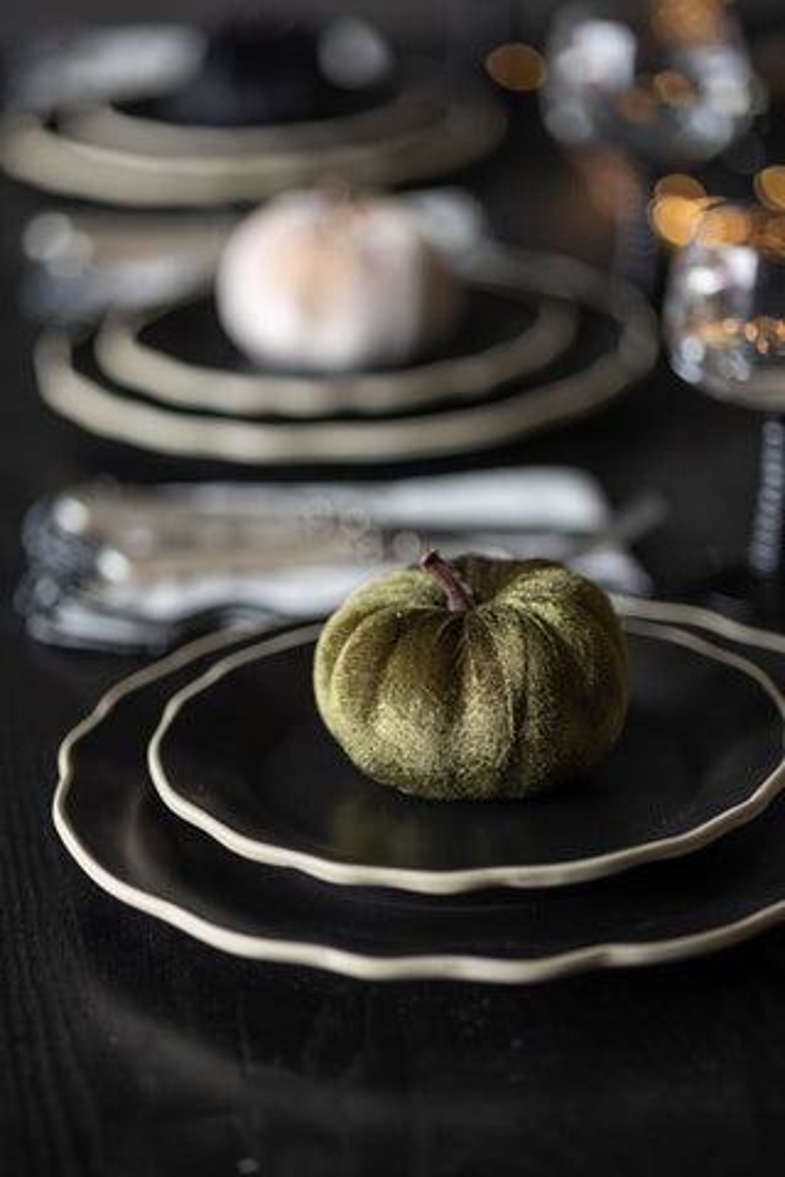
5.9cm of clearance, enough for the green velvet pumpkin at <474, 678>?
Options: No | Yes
No
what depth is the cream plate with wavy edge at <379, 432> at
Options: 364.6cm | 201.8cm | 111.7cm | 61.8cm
111.7cm
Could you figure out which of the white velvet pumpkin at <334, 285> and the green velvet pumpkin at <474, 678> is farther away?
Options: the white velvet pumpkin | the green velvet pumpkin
the white velvet pumpkin
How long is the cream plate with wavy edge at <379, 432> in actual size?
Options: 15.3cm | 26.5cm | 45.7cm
26.5cm
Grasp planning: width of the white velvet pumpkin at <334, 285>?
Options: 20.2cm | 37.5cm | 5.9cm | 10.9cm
10.9cm
